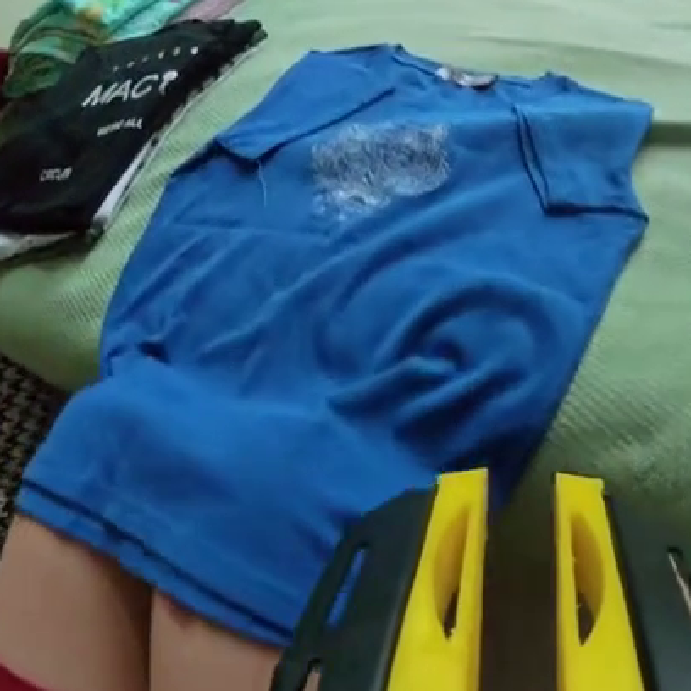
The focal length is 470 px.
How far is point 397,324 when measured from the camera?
33.0cm

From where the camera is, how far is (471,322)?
1.022ft

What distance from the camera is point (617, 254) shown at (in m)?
0.32

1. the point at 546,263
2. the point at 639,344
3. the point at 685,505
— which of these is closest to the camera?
the point at 685,505

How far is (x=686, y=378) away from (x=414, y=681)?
0.29m

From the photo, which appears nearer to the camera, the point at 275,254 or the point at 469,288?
the point at 469,288

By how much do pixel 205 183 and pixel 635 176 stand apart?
1.345 ft

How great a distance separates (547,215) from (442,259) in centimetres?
9.5

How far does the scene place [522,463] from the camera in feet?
0.89

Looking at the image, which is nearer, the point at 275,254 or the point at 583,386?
the point at 583,386

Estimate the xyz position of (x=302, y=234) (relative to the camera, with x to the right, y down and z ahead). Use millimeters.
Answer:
(-39, -93, 414)

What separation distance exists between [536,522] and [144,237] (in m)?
0.46

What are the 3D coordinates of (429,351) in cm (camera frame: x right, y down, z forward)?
(5.4, 0.3, 31.3)

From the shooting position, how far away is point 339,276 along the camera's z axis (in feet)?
1.22

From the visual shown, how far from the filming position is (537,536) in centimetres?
27.1

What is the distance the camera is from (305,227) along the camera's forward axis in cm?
41.8

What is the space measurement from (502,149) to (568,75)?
0.19 m

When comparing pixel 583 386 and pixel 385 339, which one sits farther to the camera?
pixel 385 339

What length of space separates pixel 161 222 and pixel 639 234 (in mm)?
446

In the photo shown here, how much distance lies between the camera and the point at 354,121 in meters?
0.49

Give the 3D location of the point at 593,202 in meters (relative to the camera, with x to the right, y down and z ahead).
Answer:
(0.189, -0.128, 0.353)

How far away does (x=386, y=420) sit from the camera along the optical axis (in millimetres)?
303

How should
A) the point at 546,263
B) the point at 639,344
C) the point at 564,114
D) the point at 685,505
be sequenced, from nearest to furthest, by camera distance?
the point at 685,505
the point at 639,344
the point at 546,263
the point at 564,114
